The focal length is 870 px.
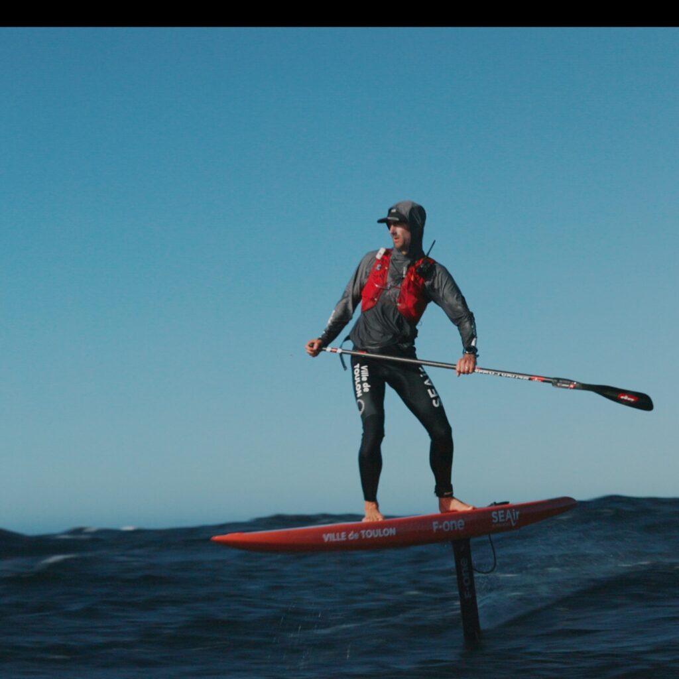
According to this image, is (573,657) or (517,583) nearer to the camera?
(573,657)

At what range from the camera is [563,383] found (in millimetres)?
7902

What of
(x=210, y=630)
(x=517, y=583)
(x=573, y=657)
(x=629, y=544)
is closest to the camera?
(x=573, y=657)

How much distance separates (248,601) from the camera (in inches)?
440

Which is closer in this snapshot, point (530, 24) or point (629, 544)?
point (530, 24)

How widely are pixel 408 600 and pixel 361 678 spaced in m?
3.67

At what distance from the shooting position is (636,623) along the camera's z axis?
30.2 feet

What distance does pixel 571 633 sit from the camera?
894 cm

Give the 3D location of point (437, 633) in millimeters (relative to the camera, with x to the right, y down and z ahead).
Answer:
(1065, 3182, 9398)

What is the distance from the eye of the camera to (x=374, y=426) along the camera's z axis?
7.58m

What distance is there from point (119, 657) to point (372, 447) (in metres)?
3.46

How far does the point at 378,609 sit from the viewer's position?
10711mm

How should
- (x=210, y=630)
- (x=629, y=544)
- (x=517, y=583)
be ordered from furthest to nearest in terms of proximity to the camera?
(x=629, y=544) > (x=517, y=583) > (x=210, y=630)

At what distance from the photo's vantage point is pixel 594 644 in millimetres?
8344

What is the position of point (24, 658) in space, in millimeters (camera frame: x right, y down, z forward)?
(-3093, 3132, 8539)

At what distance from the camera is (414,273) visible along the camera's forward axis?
25.2 ft

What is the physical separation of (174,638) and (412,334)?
4.35 metres

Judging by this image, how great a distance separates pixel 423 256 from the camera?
7.84 metres

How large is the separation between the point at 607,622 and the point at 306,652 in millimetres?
3253

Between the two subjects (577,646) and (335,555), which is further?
(335,555)

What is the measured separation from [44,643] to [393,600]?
4.33 m

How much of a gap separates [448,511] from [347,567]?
6117mm

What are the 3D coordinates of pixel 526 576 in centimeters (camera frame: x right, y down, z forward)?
(267, 339, 1241)
